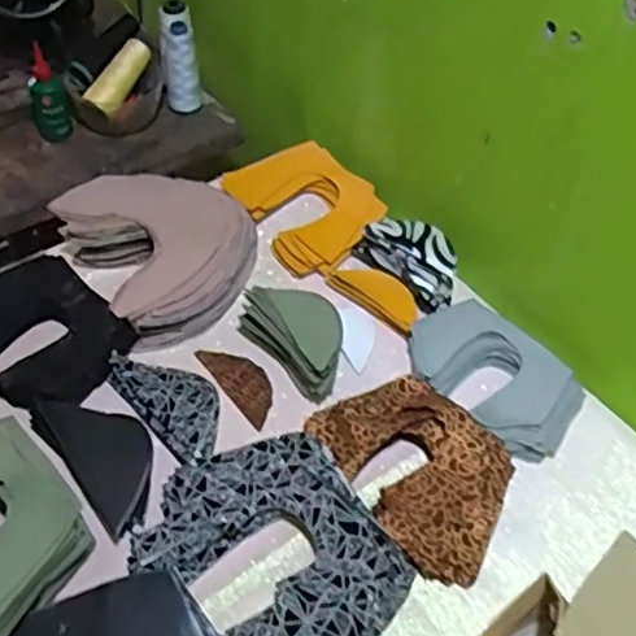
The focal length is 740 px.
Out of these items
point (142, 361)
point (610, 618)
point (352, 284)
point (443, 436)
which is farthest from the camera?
point (352, 284)

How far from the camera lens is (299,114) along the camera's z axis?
89.9cm

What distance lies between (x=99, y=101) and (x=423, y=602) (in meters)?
0.683

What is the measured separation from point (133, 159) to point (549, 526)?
0.637m

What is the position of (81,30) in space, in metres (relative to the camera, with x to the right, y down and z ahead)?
(-0.318, -0.383, 0.989)

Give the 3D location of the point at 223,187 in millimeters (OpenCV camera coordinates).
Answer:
(-109, -149, 848)

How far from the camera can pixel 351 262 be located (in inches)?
31.90

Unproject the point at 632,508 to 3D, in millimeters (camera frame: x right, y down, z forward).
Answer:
(276, 168, 653)

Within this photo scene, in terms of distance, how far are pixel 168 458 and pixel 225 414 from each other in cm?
6.5

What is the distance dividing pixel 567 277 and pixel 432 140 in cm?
19.6

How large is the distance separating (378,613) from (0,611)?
10.89 inches

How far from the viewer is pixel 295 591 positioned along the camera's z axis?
552 millimetres

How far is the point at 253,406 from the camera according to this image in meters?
0.694

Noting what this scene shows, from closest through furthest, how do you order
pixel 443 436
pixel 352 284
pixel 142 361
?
pixel 443 436
pixel 142 361
pixel 352 284

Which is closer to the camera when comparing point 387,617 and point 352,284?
point 387,617

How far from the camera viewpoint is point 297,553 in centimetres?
60.6

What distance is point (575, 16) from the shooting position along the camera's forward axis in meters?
0.574

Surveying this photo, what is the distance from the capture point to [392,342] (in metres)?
0.740

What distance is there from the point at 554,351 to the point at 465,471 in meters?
0.170

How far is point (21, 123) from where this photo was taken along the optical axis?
3.028ft

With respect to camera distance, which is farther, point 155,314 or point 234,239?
point 234,239

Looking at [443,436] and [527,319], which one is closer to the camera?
[443,436]
